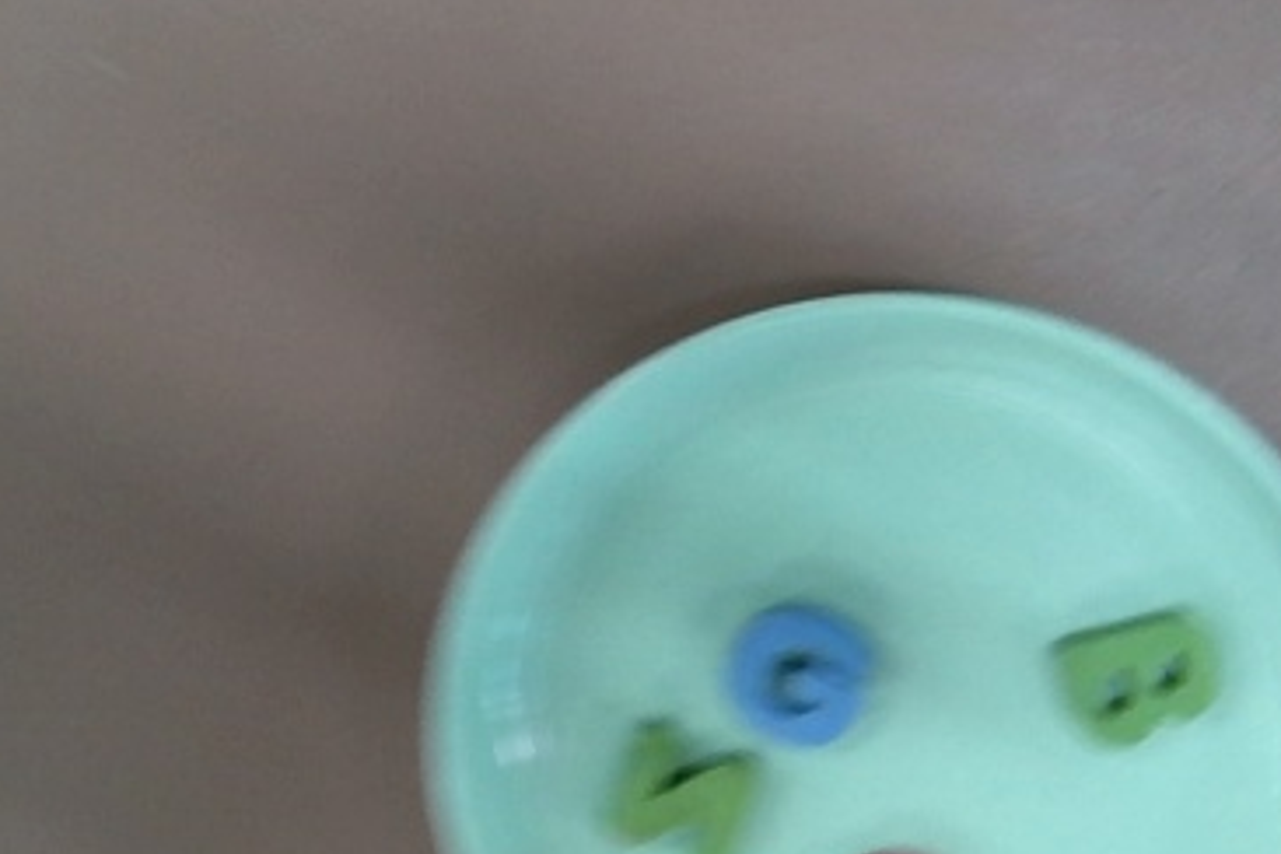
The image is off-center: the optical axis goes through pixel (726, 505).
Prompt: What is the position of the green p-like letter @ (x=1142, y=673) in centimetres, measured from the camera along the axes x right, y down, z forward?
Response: (8.7, 3.5, 28.4)

